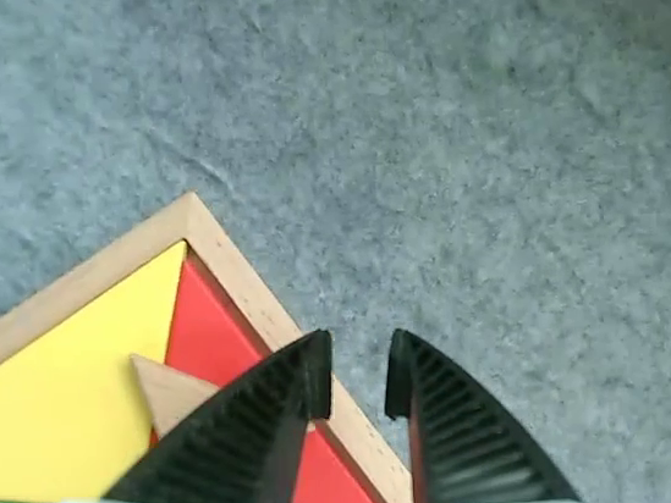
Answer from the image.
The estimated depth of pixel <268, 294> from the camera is 6.1 inches.
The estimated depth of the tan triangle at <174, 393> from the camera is 5.7 inches.
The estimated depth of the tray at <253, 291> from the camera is 6.0 inches.
